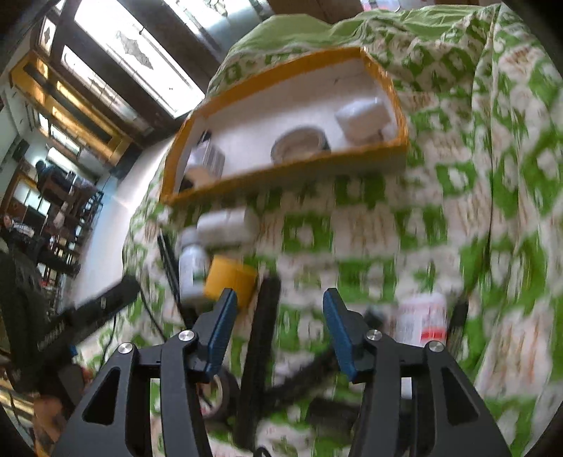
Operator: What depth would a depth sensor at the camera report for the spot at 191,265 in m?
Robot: 0.195
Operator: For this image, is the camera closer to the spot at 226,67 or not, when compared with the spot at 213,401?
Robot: no
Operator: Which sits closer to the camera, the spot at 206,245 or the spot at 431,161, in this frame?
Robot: spot at 431,161
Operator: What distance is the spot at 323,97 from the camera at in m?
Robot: 0.235
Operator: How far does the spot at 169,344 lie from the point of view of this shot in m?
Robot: 0.067
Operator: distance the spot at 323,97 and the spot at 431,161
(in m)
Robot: 0.162
